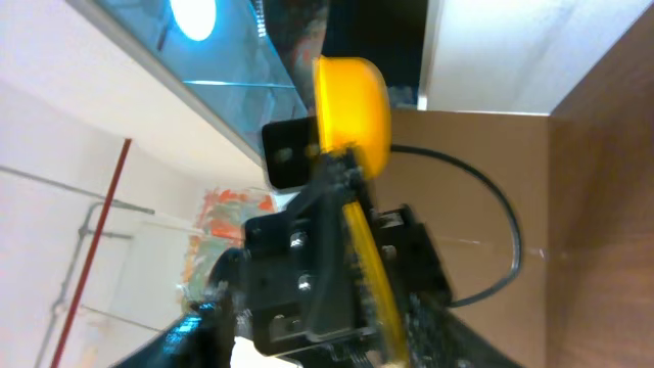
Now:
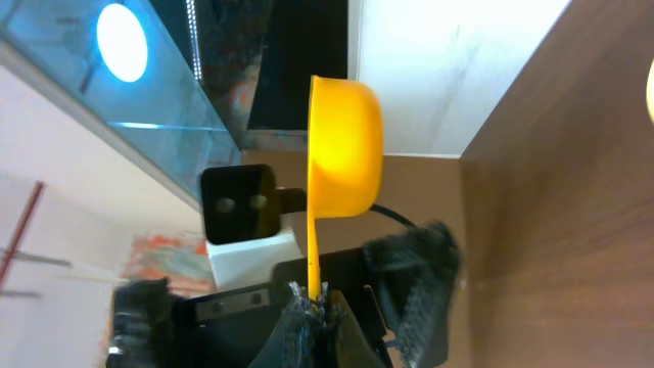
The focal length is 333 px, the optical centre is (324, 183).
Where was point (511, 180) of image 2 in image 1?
[618, 140]
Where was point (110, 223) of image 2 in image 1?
[185, 177]
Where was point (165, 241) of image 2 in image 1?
[232, 196]
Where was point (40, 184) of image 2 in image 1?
[128, 140]
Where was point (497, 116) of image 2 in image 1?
[606, 63]
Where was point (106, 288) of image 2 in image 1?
[184, 236]
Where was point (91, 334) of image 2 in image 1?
[172, 275]
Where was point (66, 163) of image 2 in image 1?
[148, 120]
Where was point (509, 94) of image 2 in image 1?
[629, 35]
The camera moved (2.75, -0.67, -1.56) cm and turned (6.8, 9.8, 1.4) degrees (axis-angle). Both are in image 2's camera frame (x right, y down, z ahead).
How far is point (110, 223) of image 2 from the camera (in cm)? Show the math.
Match in image 1: (185, 177)
Lens distortion: small
Without the rotation = (185, 177) rotated by (-6.8, -9.8, -1.4) degrees = (111, 223)
Shift in x = 111 - 110 = 1 px, too small to triangulate
Estimated depth ≈ 215.8 cm
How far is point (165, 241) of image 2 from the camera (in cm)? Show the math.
Match in image 1: (232, 196)
Lens distortion: small
Without the rotation = (232, 196) rotated by (-6.8, -9.8, -1.4) degrees = (166, 241)
Shift in x = 166 - 165 = 1 px, too small to triangulate
Estimated depth ≈ 234.4 cm
